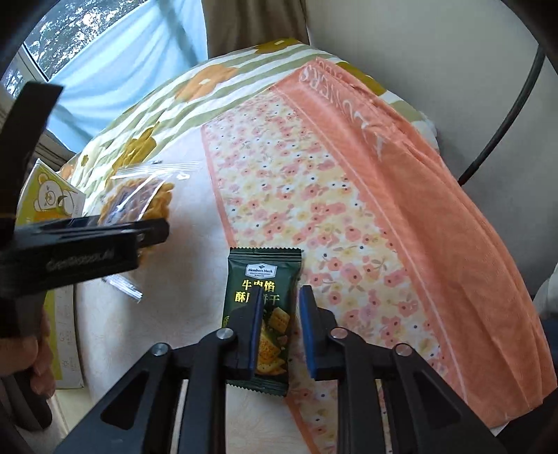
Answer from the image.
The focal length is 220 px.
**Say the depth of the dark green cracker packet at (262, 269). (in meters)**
0.14 meters

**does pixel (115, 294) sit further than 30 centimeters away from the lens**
No

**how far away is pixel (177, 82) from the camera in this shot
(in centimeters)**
70 centimeters

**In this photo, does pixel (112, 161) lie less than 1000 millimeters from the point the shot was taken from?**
Yes

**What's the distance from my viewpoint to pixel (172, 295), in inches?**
6 inches

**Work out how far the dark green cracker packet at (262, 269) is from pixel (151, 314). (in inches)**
4 inches

